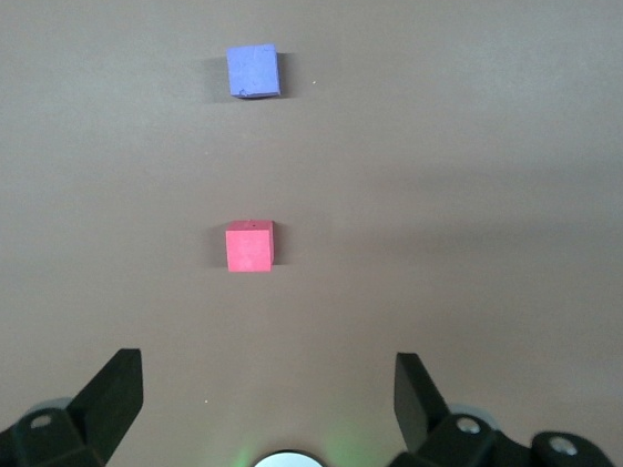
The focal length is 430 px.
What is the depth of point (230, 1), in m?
0.579
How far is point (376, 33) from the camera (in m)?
0.585
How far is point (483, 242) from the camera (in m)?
0.644
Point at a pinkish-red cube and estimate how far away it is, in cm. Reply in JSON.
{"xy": [248, 246], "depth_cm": 58.9}
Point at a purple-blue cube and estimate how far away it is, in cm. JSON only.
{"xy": [253, 69], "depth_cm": 53.9}
